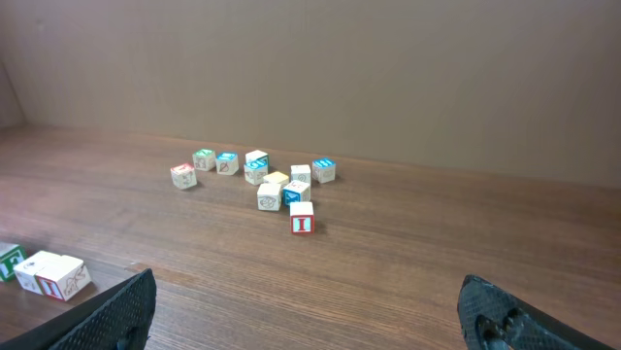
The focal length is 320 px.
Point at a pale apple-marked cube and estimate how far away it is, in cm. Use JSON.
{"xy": [270, 190], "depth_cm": 45.8}
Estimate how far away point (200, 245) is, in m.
0.39
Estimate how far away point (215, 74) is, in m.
0.65
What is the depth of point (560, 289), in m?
0.33
